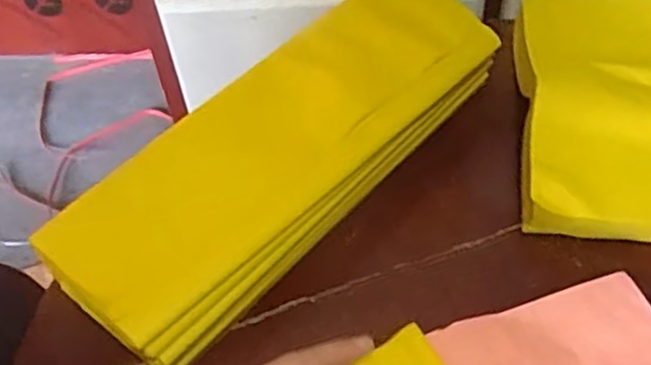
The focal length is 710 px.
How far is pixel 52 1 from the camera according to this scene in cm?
137.1

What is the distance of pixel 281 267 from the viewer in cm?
46.9

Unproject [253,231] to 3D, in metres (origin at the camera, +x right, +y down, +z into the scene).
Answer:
(-0.046, 0.032, 0.453)

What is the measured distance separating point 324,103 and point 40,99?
109.7 centimetres

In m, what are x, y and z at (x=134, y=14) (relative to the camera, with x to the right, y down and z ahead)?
(-0.369, -0.325, 1.385)

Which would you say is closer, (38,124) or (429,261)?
(429,261)

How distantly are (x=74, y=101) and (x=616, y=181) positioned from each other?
115.0 centimetres

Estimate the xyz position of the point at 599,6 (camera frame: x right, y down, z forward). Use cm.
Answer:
(23.7, -15.2, 61.5)

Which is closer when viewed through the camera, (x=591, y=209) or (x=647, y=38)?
(x=591, y=209)

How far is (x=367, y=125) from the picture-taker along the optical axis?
49.7cm

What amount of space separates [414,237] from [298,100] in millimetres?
152

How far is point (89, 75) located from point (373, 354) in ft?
3.943

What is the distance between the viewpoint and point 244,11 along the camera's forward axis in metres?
0.740

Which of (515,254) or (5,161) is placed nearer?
(515,254)

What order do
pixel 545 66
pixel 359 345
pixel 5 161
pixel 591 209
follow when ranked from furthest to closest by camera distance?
1. pixel 5 161
2. pixel 545 66
3. pixel 591 209
4. pixel 359 345

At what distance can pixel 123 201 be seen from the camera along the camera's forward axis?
1.503ft

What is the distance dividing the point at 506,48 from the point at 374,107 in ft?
0.751

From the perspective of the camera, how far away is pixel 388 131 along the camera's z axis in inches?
19.87

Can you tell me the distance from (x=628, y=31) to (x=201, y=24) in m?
0.418

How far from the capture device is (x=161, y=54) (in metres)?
1.446

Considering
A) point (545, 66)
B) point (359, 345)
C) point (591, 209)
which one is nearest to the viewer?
point (359, 345)

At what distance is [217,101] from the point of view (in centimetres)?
50.2

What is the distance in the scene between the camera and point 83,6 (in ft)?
4.529
